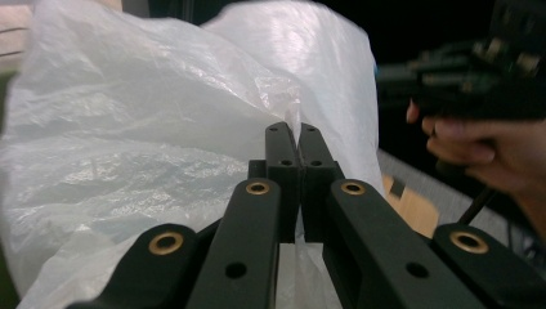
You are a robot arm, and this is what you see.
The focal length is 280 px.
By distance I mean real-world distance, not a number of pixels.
Checking: how far is pixel (353, 209) from pixel (388, 76)?
15.4 cm
If you measured from the camera, would pixel (504, 116) or pixel (264, 94) be closer?
pixel (264, 94)
Compare the depth of pixel (249, 220) and pixel (504, 72); which is closer to the camera?
pixel (249, 220)
Which is nearest the camera out of pixel (388, 76) and pixel (353, 209)?
pixel (353, 209)
